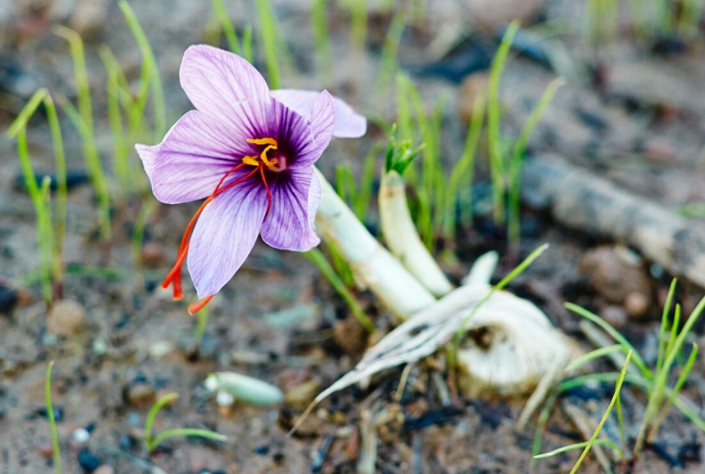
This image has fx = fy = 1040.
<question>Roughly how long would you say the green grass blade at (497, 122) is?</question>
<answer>4.9 cm</answer>
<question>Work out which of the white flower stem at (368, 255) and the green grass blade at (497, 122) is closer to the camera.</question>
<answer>the white flower stem</answer>
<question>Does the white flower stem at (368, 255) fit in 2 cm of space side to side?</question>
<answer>yes</answer>
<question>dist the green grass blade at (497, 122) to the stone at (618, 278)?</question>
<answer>4.8 cm</answer>
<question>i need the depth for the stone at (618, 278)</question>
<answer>24.8 cm</answer>
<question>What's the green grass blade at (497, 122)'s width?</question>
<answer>0.3 cm</answer>
